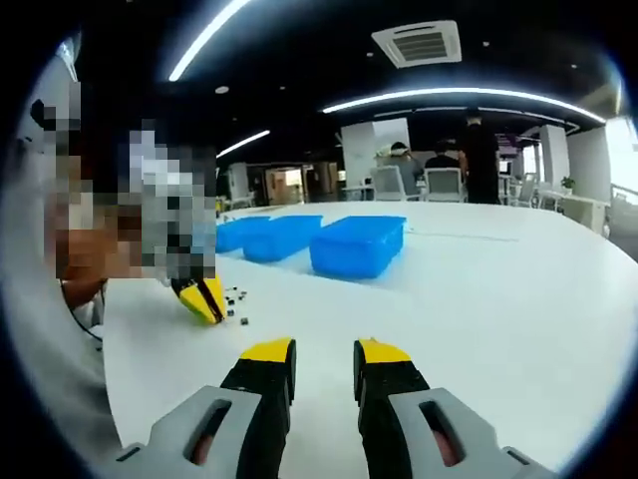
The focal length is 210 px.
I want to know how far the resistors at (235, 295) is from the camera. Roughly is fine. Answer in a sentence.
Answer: The resistors at (235, 295) is at a depth of 10 in.
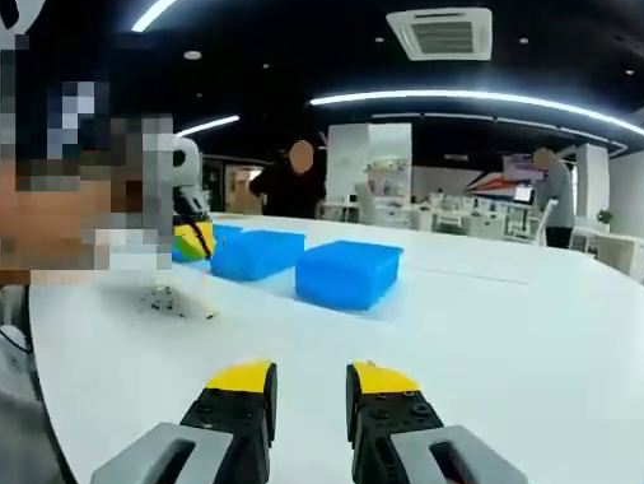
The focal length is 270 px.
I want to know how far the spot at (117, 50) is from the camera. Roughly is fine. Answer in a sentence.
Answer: The spot at (117, 50) is at a depth of 67 in.
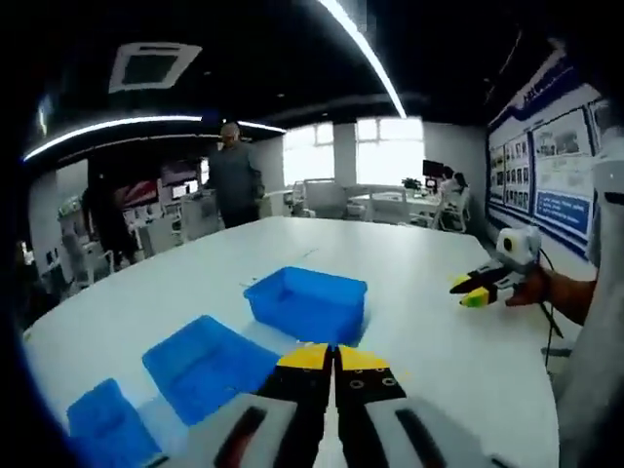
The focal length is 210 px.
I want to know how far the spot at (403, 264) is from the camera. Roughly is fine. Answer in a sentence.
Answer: The spot at (403, 264) is at a depth of 21 in.
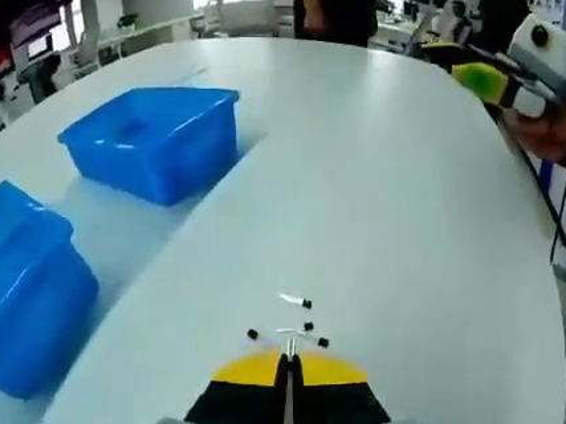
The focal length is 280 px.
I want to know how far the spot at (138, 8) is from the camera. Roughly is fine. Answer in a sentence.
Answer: The spot at (138, 8) is at a depth of 152 in.
